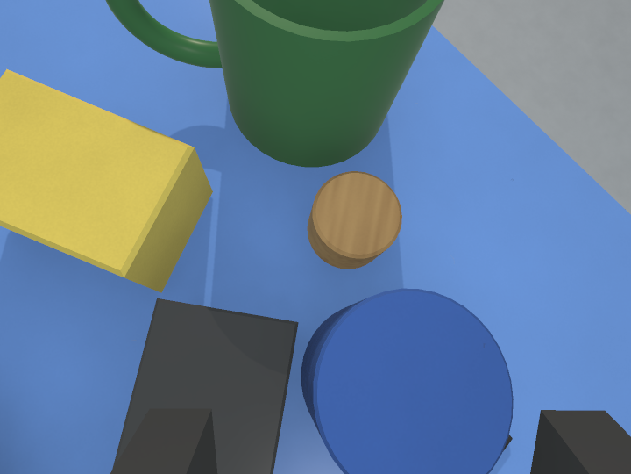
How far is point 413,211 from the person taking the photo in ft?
0.573

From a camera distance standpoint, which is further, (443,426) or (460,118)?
(460,118)

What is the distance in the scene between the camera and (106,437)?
5.60 inches

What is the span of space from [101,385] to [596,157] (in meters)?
1.061

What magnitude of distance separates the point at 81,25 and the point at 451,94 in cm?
17.1

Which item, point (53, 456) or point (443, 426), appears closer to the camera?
point (443, 426)

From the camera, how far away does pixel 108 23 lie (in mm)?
182

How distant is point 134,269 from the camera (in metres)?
0.121

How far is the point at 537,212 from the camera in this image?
0.181 metres

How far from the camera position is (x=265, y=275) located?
0.162 meters

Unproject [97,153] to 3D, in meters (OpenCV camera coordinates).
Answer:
(-0.066, -0.025, 0.123)

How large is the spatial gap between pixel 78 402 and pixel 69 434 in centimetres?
1.0

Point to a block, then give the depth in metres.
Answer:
[217,378], 0.120 metres

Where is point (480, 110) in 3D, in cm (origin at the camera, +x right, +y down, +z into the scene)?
(7.8, -6.0, 19.1)

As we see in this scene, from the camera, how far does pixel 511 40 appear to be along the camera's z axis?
960 mm

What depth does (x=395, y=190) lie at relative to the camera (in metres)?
0.176

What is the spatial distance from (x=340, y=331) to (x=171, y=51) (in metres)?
0.124

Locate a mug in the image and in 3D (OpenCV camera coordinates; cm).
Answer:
(301, 68), at (-0.4, -4.7, 11.2)

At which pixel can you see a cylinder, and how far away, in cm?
(408, 386), 10.8 cm

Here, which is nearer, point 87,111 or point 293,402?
point 87,111
